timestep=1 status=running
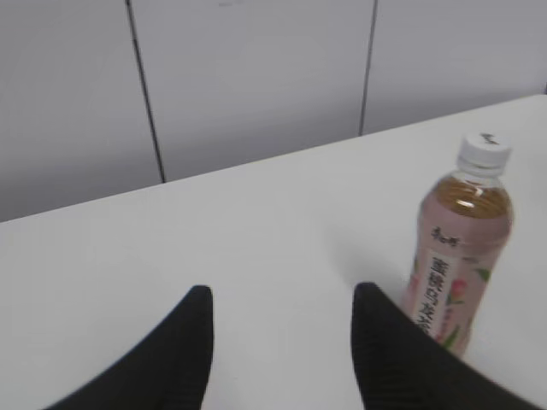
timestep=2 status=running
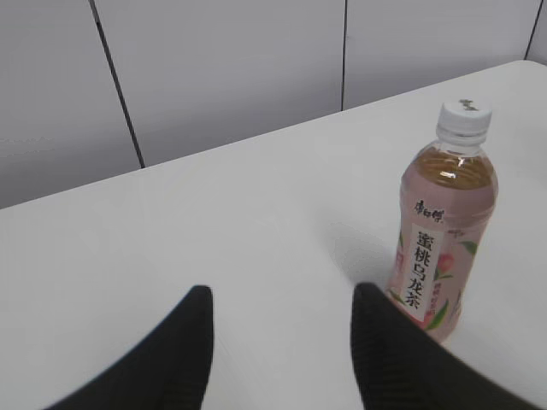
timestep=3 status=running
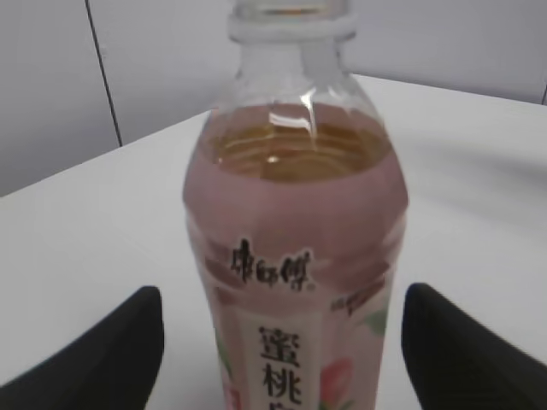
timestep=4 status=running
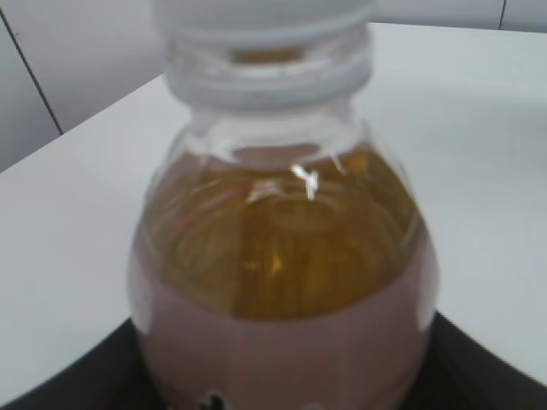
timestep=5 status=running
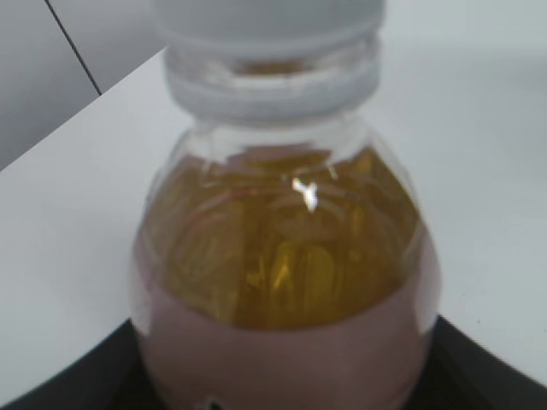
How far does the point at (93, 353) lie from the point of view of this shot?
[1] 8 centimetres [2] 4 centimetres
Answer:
1
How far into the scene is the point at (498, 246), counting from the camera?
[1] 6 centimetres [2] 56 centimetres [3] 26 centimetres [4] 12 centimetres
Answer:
3
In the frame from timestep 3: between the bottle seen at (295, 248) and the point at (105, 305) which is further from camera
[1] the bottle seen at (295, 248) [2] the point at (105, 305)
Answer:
2
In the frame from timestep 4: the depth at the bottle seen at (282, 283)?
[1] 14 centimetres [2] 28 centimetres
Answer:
2
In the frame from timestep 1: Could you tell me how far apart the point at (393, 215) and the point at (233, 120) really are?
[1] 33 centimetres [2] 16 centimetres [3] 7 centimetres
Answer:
1
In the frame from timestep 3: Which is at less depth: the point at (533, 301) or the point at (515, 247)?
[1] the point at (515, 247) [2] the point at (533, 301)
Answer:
2
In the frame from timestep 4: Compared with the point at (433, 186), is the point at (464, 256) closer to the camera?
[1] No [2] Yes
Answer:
2
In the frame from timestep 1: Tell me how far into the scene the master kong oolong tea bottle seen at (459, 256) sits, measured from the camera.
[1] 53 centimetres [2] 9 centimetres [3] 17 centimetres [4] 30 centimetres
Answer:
4
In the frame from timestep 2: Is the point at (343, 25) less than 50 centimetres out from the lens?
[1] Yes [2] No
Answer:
2
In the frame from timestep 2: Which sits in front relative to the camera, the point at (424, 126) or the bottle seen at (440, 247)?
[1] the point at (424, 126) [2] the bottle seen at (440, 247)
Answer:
2
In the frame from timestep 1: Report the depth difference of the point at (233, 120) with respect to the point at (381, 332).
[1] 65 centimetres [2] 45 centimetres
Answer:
1
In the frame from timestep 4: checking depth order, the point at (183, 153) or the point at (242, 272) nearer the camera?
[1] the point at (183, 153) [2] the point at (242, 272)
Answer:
2
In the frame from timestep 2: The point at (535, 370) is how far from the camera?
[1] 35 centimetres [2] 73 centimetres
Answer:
1
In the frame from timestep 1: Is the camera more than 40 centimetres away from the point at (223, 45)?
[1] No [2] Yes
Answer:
2
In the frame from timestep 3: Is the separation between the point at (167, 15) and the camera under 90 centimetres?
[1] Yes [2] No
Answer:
1
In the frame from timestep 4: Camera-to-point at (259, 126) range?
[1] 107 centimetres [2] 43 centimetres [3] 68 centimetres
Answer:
2
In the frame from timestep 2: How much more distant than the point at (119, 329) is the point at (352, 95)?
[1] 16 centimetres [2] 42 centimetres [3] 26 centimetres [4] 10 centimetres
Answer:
2
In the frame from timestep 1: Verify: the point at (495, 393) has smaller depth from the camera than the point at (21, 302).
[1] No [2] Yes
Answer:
2
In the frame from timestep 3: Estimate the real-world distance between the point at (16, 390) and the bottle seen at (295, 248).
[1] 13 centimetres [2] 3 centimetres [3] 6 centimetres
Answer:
3
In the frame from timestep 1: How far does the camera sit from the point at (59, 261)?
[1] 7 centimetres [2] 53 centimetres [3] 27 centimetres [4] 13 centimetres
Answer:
2
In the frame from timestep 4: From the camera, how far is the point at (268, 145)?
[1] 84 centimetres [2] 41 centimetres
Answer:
2
